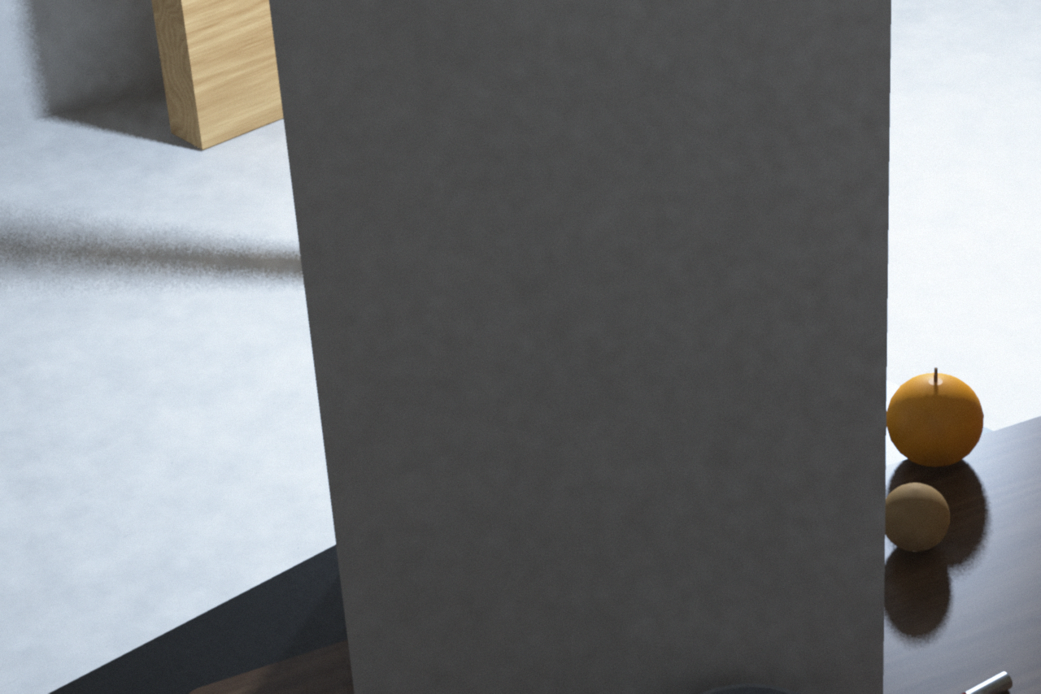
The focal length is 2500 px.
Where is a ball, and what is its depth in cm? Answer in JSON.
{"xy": [916, 517], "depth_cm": 153.4}
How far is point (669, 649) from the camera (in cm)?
129.2
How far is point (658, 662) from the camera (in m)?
1.30
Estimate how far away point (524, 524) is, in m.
1.25
